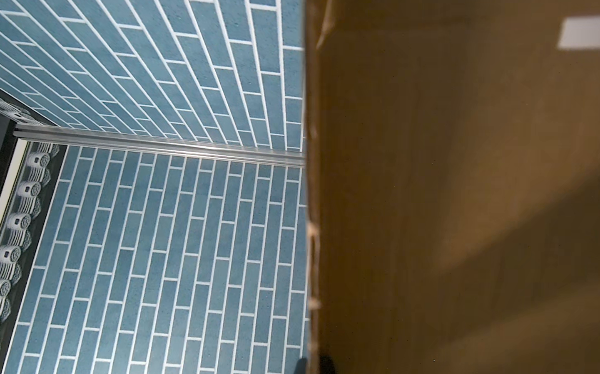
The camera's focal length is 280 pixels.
| nearer the camera, the surface at [102, 222] or the surface at [238, 102] | The surface at [238, 102] |
| real distance the surface at [287, 311] to the surface at [102, 222] | 0.54 m |
| depth to the surface at [38, 356] | 0.67 m |
| range to the surface at [287, 311] | 0.71 m |
